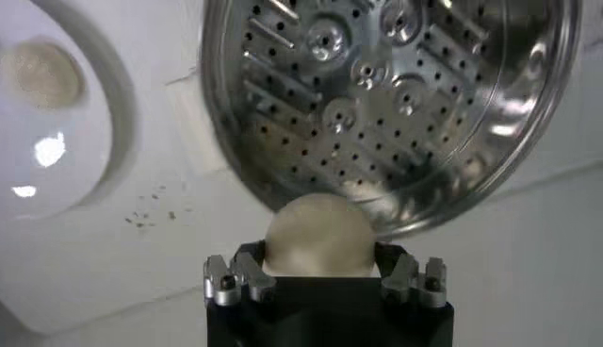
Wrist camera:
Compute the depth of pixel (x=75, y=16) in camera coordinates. Close to 382 mm.
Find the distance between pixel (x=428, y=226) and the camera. Roughly 302 mm from the viewpoint.
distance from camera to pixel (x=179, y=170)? Looks like 479 mm.
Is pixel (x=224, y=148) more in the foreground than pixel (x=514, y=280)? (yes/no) Yes
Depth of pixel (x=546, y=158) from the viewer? 559 mm from the camera.
